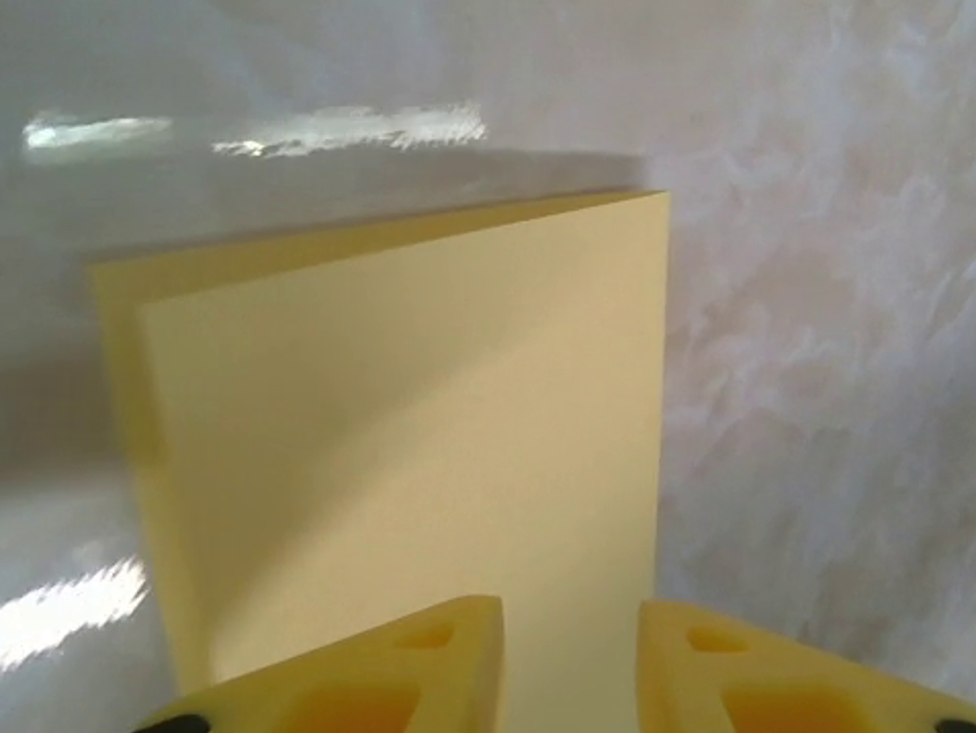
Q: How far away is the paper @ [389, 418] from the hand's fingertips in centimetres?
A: 3.8cm.
